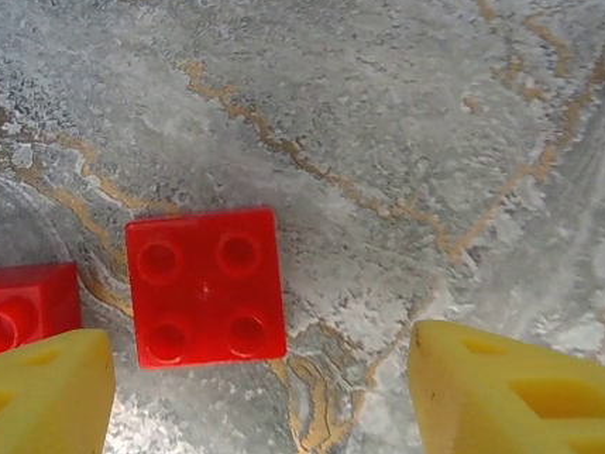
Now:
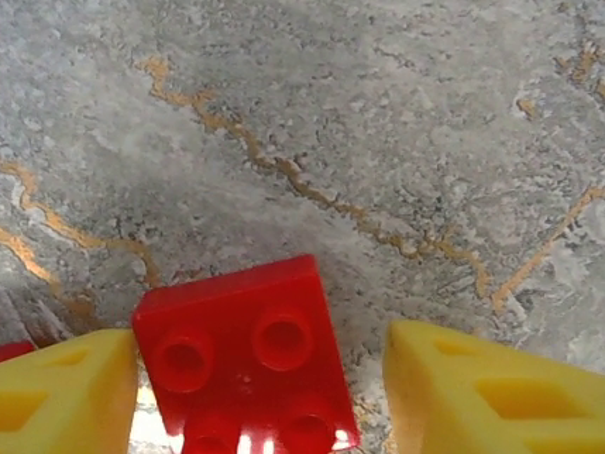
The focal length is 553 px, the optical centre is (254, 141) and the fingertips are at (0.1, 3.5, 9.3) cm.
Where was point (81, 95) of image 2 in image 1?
[134, 88]
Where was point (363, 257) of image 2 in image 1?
[348, 218]
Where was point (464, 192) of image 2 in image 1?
[426, 168]
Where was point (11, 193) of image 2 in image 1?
[75, 164]
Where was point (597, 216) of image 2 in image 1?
[527, 188]
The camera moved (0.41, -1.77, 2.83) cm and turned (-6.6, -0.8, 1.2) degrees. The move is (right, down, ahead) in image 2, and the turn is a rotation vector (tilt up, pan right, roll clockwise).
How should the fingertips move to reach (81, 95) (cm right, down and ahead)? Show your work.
Same point in image 1: (134, 88)
Lens distortion: small
Corrected for the turn = (134, 88) rotated by (6.6, 0.8, -1.2) degrees = (138, 25)
Parallax in y = 25 - 95 = -70 px
Pixels from centre = 25 - 141 = -116 px
Depth = (focal length * move down - pixels from centre * move ahead) / parallax = (553 * (-1.77) - (-116) * 2.83) / (-70) = (-978.81 - (-328.28)) / (-70) = -650.53 / (-70) = 9.3 cm
Right of the camera = (x - centre x) * depth / focal length = (81 - 254) * 9.3 / 553 = -2.9 cm
Down from the camera = (y - centre y) * depth / focal length = (95 - 141) * 9.3 / 553 = -0.8 cm
Offset = (right, down, depth) - fingertips = (-2.9, -0.8, 9.3) - (0.1, 3.5, 9.3) = (-3.0, -4.3, 0.0) cm
Would closing now pinch that exact spot? no
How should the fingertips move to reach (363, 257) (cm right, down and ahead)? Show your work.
Same point in image 1: (348, 218)
Lens distortion: small
Corrected for the turn = (348, 218) rotated by (6.6, 0.8, -1.2) degrees = (356, 152)
Parallax in y = 152 - 257 = -105 px
Pixels from centre = 152 - 141 = 11 px
Depth = (focal length * move down - pixels from centre * move ahead) / parallax = (553 * (-1.77) - 11 * 2.83) / (-105) = (-978.81 - 31.13) / (-105) = -1009.94 / (-105) = 9.6 cm
Right of the camera = (x - centre x) * depth / focal length = (363 - 254) * 9.6 / 553 = 1.9 cm
Down from the camera = (y - centre y) * depth / focal length = (257 - 141) * 9.6 / 553 = 2.0 cm
Offset = (right, down, depth) - fingertips = (1.9, 2.0, 9.6) - (0.1, 3.5, 9.3) = (1.8, -1.5, 0.3) cm
Would closing now pinch that exact spot? maybe
